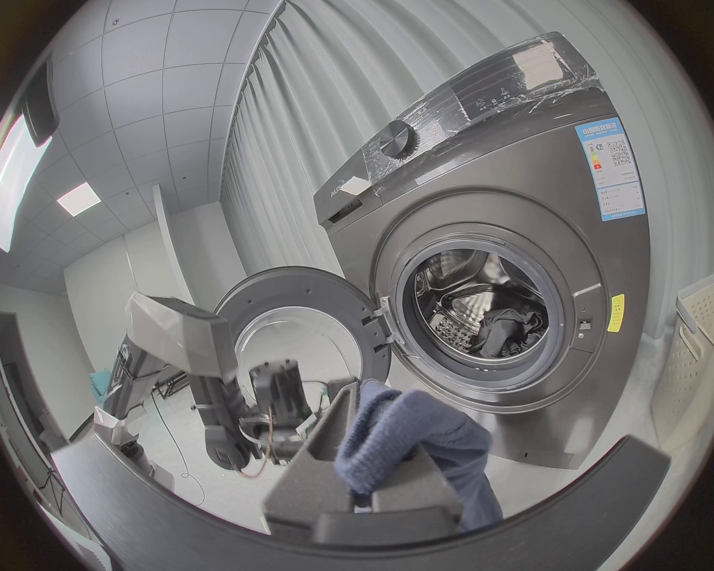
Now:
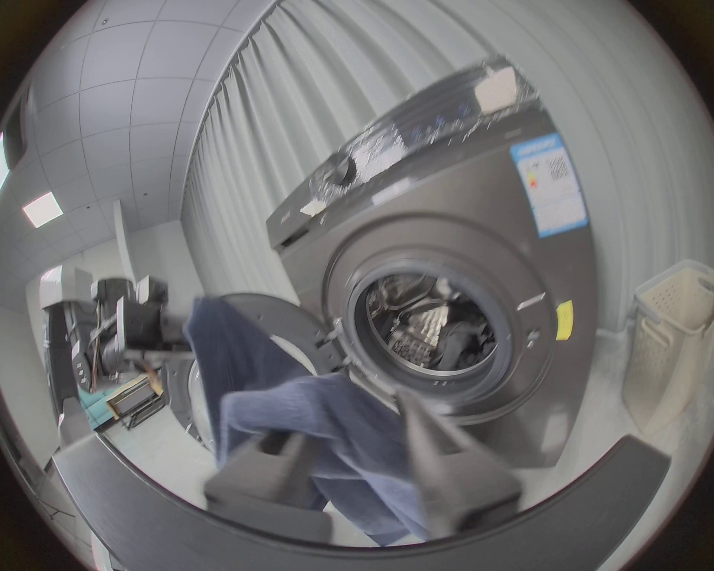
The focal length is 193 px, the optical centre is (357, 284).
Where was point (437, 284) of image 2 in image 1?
[485, 267]
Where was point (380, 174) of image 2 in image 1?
[442, 144]
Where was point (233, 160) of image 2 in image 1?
[272, 141]
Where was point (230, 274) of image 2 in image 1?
[270, 253]
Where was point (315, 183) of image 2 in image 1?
[369, 154]
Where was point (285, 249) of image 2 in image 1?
[334, 224]
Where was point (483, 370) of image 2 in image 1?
[529, 359]
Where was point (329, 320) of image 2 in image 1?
[376, 297]
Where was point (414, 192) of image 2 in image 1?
[478, 165]
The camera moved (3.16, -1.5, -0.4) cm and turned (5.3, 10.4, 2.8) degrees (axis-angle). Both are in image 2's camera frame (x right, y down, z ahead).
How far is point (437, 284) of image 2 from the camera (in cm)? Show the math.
Match in image 1: (485, 267)
Lens distortion: too large to triangulate
Depth ≈ 57.7 cm
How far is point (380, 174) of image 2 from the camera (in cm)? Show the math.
Match in image 1: (442, 144)
Lens distortion: too large to triangulate
Depth ≈ 25.6 cm
